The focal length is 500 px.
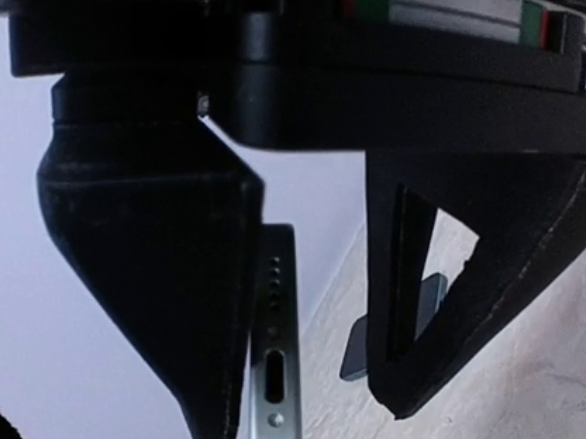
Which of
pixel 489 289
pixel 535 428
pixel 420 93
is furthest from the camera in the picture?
pixel 535 428

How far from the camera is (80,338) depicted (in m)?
0.698

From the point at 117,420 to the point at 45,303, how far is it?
0.217m

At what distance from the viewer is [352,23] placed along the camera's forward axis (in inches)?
1.89

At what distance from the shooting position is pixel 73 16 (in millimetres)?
44

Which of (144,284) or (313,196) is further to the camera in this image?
(313,196)

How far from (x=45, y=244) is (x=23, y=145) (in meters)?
0.155

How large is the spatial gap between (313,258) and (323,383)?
0.237 metres

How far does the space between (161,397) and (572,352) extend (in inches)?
24.95

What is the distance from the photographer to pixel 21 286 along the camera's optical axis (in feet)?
2.235

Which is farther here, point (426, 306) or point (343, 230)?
point (343, 230)

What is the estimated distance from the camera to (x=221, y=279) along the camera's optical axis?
0.064 meters

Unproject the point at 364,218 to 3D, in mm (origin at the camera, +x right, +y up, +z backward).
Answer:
(107, 1, -747)

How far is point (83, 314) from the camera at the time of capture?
2.288ft

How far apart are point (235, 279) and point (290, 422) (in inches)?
1.22

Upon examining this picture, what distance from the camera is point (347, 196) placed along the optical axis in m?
0.744

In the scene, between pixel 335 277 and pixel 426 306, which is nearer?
pixel 426 306

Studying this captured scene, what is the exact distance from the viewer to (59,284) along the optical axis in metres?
0.690

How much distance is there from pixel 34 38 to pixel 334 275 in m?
0.717

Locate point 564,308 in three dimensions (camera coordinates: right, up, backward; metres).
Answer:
(0.160, -0.051, -0.260)

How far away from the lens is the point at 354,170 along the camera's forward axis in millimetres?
744

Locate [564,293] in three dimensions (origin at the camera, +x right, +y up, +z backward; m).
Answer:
(0.163, -0.043, -0.267)

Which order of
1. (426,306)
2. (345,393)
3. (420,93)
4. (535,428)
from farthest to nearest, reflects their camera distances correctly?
(345,393), (426,306), (535,428), (420,93)
